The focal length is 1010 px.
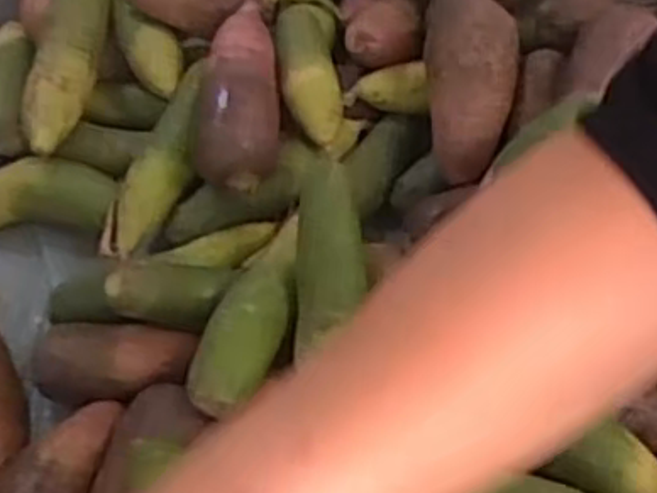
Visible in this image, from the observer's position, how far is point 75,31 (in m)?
0.981

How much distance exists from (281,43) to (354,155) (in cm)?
12.7

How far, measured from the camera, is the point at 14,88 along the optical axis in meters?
1.045

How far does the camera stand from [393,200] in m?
0.935

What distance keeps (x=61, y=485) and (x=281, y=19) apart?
1.550ft

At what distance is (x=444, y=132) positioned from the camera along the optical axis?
2.817 feet

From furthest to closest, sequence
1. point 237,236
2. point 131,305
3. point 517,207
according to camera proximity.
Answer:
point 237,236, point 131,305, point 517,207

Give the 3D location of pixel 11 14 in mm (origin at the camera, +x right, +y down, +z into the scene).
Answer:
(-362, -265, 1169)

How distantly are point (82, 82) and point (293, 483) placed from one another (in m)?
0.786

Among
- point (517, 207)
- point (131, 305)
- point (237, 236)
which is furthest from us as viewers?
point (237, 236)

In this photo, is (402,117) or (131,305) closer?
(131,305)

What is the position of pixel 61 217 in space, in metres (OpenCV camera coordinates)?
(-0.251, -0.027, 0.966)

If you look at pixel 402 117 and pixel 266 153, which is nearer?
pixel 266 153

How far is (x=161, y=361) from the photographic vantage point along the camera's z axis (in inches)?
32.42

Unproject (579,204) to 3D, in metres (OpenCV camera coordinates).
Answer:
(0.067, -0.011, 0.265)

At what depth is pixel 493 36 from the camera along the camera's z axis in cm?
88.1

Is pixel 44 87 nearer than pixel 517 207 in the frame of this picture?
No

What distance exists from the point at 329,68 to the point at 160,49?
0.549 feet

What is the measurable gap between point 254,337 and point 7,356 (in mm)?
226

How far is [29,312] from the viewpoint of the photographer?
918 millimetres

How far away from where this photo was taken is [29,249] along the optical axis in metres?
0.980

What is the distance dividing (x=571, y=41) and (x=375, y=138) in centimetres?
20.5

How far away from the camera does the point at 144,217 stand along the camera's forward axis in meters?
0.908
